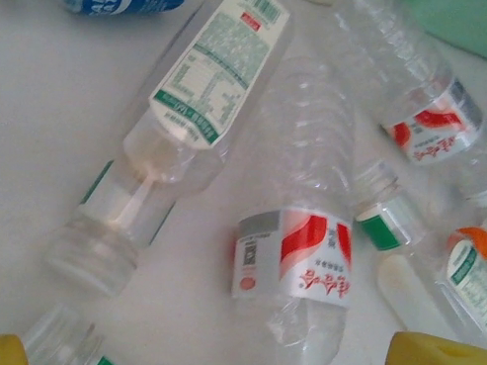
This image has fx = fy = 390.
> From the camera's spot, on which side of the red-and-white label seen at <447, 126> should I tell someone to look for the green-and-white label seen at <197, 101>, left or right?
left
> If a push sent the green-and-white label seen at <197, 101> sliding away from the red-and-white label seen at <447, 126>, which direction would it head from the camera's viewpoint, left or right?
left
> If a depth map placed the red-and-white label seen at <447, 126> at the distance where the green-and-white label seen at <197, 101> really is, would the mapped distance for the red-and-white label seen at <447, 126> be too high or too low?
too low
